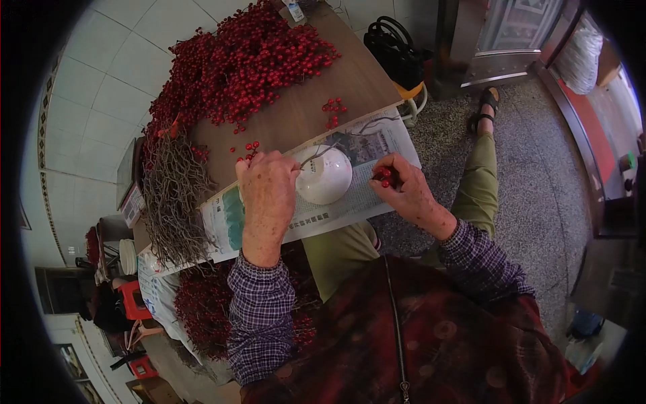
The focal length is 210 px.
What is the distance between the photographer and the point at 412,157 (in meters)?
0.354

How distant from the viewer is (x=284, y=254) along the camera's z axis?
625 millimetres

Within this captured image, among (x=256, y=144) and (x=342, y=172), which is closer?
(x=256, y=144)

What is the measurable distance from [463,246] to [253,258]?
12.09 inches

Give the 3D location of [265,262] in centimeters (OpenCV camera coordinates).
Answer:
(-9.1, 7.4, 24.5)

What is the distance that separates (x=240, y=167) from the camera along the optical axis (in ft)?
0.869

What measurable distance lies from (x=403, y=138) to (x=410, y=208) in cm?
14.9

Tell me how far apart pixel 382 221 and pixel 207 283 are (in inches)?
31.94

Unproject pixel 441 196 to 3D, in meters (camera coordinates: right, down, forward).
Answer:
(0.430, -0.030, 0.782)

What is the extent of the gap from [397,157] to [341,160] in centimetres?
10.7

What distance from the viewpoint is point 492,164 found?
1.736 ft

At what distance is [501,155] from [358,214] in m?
0.818

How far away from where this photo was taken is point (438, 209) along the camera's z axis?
0.297 m

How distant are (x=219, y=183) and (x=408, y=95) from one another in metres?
0.664

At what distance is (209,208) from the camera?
1.574 feet

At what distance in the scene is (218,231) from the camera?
46.4cm

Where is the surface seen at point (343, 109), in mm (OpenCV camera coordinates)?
(11, -182, 371)

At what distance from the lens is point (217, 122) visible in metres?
0.469

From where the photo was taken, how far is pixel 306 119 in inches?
15.86
